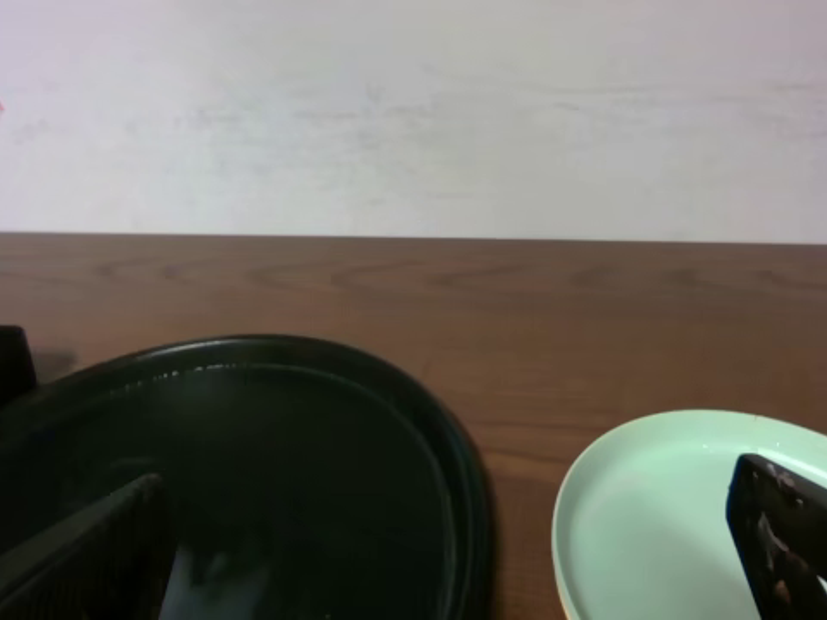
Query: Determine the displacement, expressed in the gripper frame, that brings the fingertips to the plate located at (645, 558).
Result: Right by 9.8 cm, then down by 14.7 cm, then forward by 11.9 cm
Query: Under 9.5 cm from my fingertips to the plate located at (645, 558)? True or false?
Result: False
